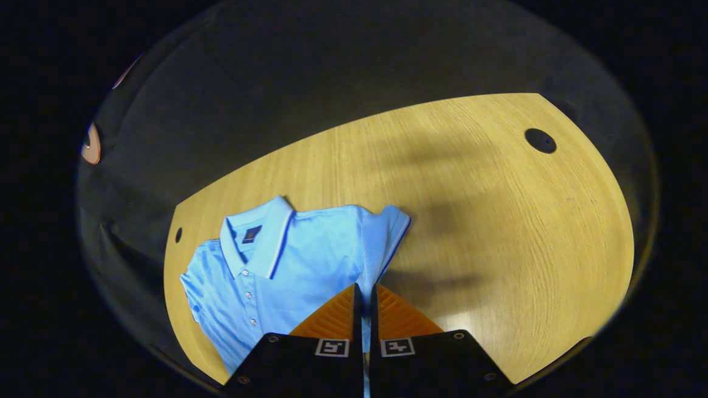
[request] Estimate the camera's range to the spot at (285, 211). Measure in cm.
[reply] The camera is 26.5 cm from the spot at (285, 211).
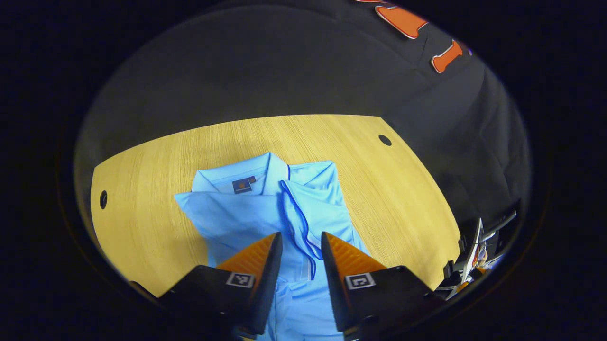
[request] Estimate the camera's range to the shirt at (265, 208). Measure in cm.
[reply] The camera is 21.8 cm from the shirt at (265, 208).
